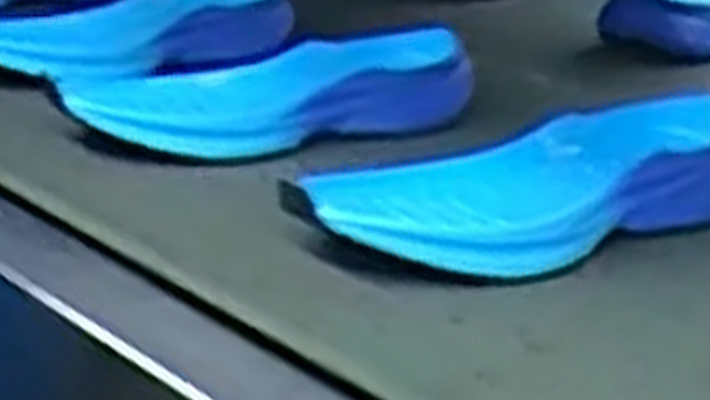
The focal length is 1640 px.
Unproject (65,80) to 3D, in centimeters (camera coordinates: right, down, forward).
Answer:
(-13.9, -5.7, 78.3)

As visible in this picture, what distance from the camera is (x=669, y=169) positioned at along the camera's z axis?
0.701 metres

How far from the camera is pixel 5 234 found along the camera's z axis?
25.64 inches

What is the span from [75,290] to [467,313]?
14.5 cm

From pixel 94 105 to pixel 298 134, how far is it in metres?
0.099

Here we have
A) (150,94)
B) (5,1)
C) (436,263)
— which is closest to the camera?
(436,263)

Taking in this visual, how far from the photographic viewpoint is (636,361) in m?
0.585

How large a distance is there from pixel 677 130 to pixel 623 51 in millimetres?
307

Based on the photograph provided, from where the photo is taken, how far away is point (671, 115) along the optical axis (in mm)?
750

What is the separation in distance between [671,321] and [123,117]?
281 mm

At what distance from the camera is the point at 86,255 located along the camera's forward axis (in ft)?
2.120

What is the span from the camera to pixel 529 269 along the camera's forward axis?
0.659m

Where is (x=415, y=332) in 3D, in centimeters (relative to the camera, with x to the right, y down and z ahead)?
(2.2, 4.7, 59.5)

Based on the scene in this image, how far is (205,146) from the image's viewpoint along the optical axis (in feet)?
2.516

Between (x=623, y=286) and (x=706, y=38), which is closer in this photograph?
(x=623, y=286)

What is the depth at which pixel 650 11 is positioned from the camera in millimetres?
996

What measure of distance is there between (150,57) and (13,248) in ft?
0.938

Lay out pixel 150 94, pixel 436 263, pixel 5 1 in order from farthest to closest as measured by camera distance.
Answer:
pixel 5 1 > pixel 150 94 > pixel 436 263

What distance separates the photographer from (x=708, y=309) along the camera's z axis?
0.634 m

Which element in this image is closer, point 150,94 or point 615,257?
point 615,257

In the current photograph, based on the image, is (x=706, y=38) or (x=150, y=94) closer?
(x=150, y=94)

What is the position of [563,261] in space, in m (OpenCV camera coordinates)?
(0.083, 0.024, 0.665)

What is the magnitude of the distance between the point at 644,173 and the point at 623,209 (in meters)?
0.020
